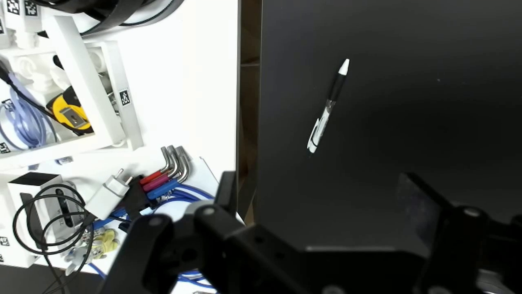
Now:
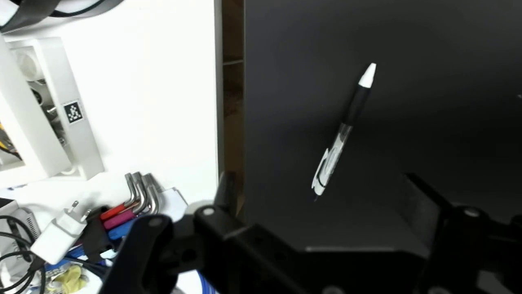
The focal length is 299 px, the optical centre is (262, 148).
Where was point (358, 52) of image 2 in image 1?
[338, 52]
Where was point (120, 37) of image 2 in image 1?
[165, 41]
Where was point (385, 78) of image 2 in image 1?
[355, 69]
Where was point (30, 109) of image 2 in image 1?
[101, 94]
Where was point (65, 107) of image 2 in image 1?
[120, 93]
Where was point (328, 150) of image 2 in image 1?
[318, 119]
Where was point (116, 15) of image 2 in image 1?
[165, 24]
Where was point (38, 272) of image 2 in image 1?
[85, 230]
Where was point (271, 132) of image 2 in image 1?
[278, 108]
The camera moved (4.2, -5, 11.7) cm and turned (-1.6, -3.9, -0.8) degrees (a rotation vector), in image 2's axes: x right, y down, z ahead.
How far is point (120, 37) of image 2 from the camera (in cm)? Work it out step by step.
In image 1: (165, 41)
Lens distortion: small
With the camera's turn undone = (165, 41) rotated by (1.6, 3.9, 0.8) degrees = (188, 32)
Shift in x = 188 - 120 = 68 px
Pixels from centre = 188 - 262 = -74 px
Depth = (focal length * move right - pixels from centre * move ahead) / shift = (299 * 4.2 - (-74) * 11.7) / 68 = (1255.8 - (-865.8)) / 68 = 2121.6 / 68 = 31.2 cm
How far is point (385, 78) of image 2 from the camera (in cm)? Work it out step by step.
In image 1: (355, 69)
Lens distortion: small
With the camera's turn undone = (355, 69) rotated by (1.6, 3.9, 0.8) degrees = (380, 59)
Shift in y = 59 - 78 = -19 px
Pixels from centre = 59 - 148 = -89 px
Depth = (focal length * move down - pixels from centre * move ahead) / shift = (299 * (-5) - (-89) * 11.7) / (-19) = (-1495 - (-1041.3)) / (-19) = -453.7 / (-19) = 23.9 cm
